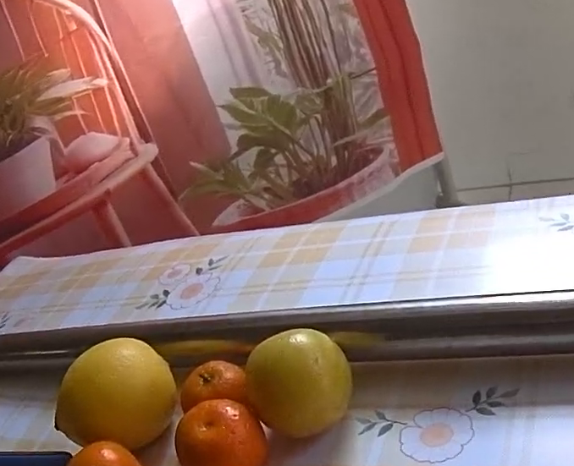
Prompt: dist the spot at pixel (213, 212) to the spot at pixel (214, 207) in centimeters?
Response: ~0.9 cm

Prompt: The spot at pixel (522, 30) from the spot at pixel (477, 373), distance in centimeters?
Response: ~110.3 cm

Prompt: please estimate depth for the spot at pixel (522, 30)
(in centimeters)
Response: ~117.9 cm

Prompt: Which one is farther, camera-wise: the spot at pixel (213, 212) or the spot at pixel (57, 426)?
Response: the spot at pixel (213, 212)

